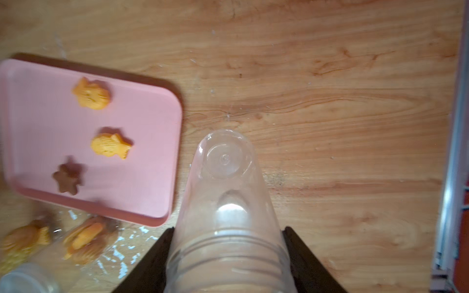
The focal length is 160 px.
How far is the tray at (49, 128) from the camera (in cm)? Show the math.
Real size ≈ 22.5 cm
Edge pixels: (72, 207), (97, 75)
Size in pixels = √((97 - 72)² + (207 - 75)²) = 134 px
Distance = focal length · real size / size in pixels = 160 · 22.5 / 134 = 26.9 cm
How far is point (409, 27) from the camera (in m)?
0.212
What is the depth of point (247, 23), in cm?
22.8
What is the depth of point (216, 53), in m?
0.239
